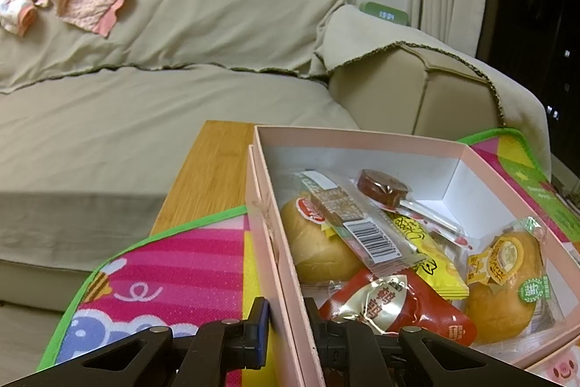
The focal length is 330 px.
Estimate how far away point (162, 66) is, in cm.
84.1
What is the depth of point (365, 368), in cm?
7.2
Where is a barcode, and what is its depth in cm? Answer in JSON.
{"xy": [372, 240], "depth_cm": 16.7}
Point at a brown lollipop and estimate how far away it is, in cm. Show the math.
Location: (382, 188)
Opposite edges: (360, 173), (401, 200)
Span in the image = √((401 - 360)² + (200 - 173)²) = 49 px
Actual span ≈ 3.6 cm
Depth = focal length × actual span / span in the image = 330 × 3.6 / 49 = 24.2 cm
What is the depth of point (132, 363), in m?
0.069
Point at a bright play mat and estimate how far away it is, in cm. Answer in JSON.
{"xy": [175, 262], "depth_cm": 20.0}
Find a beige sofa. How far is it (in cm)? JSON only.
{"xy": [105, 91], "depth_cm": 63.3}
